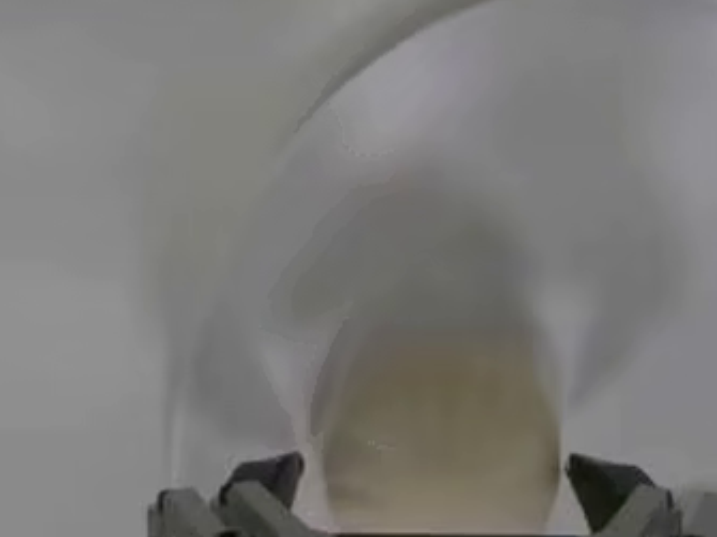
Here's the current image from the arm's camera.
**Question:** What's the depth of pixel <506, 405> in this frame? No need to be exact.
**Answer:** about 0.24 meters

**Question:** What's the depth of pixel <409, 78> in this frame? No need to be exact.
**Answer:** about 0.23 meters

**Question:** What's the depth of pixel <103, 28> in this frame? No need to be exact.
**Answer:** about 0.26 meters

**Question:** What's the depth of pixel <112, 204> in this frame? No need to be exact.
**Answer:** about 0.25 meters

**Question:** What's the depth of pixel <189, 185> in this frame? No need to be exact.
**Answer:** about 0.25 meters

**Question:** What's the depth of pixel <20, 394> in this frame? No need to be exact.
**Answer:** about 0.25 meters

